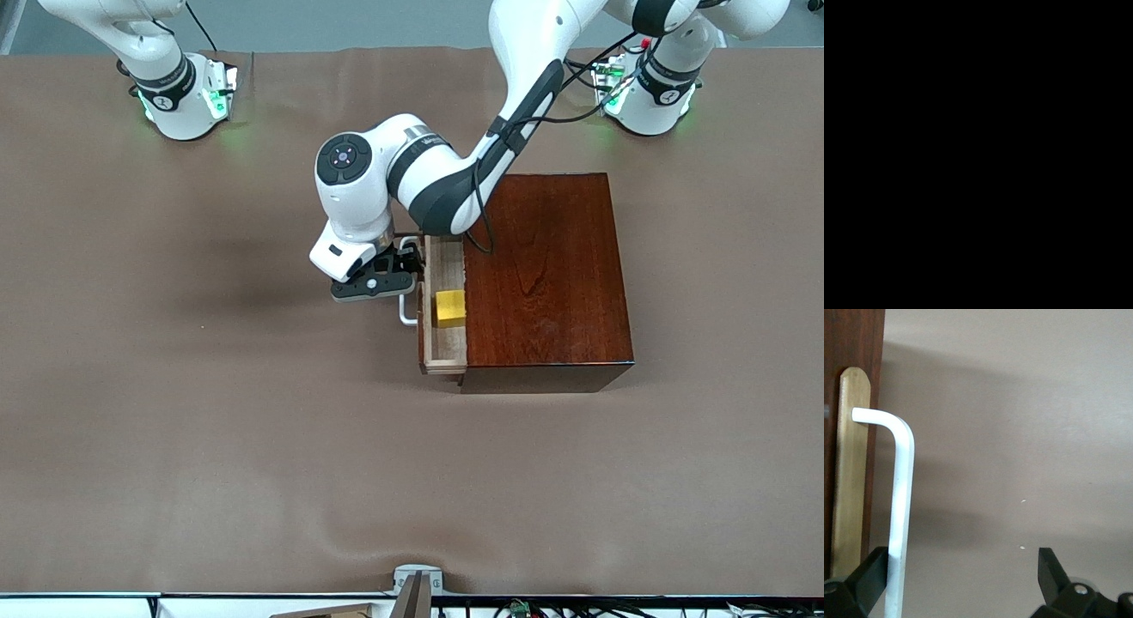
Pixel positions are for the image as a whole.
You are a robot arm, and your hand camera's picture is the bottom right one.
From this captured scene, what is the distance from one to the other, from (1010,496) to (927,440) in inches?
4.42

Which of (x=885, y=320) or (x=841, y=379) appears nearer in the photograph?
(x=841, y=379)

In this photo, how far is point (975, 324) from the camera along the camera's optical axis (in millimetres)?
269

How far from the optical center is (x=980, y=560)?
0.29 m

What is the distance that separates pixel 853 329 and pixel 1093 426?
237 millimetres

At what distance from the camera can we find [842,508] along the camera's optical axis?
0.14m

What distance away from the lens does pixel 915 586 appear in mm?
295

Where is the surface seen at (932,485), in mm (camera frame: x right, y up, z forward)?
(-52, -25, 285)

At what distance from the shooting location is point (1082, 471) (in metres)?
0.27

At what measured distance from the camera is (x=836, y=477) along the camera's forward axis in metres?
0.13

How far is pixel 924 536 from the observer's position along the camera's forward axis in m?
0.29

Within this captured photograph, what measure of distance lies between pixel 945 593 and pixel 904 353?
0.916 ft

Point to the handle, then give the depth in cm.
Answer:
(901, 502), 13.5 cm

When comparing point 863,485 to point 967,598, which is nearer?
point 863,485

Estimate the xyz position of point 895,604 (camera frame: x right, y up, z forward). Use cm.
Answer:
(-4.7, -8.0, 14.0)

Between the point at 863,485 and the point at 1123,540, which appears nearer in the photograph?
the point at 863,485

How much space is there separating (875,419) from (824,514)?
56 millimetres

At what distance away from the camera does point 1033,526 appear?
0.925 ft
